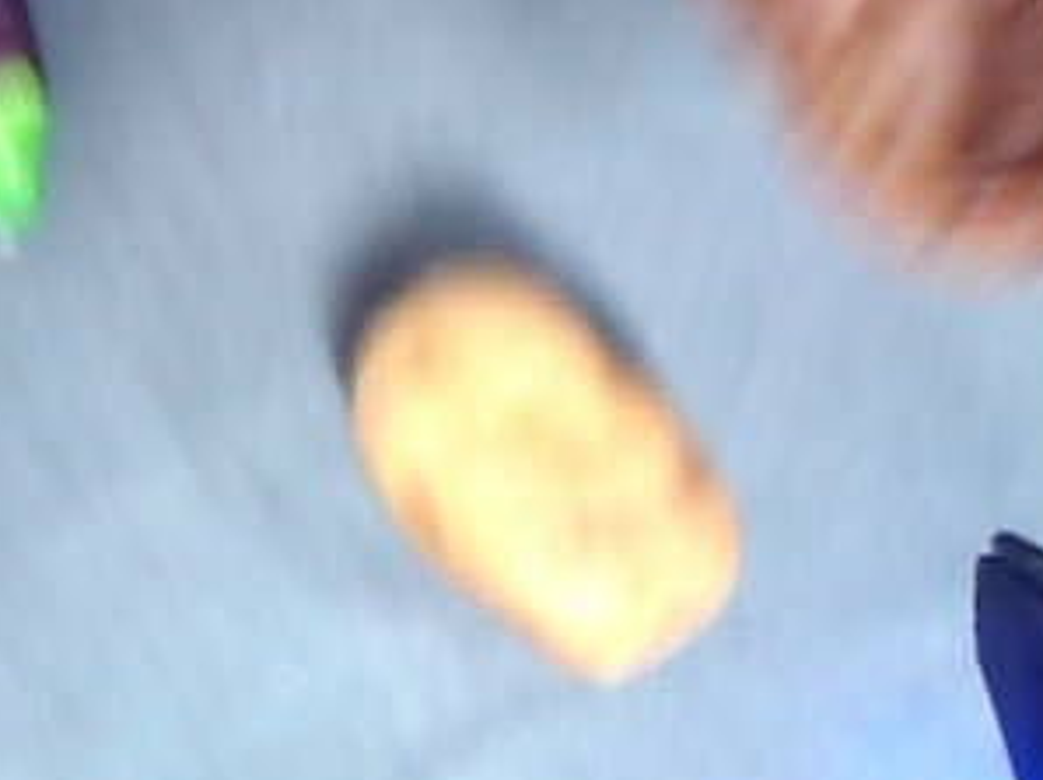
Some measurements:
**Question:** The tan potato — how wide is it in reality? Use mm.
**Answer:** 54 millimeters

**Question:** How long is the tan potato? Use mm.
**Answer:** 89 millimeters

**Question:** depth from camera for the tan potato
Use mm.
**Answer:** 305 millimeters

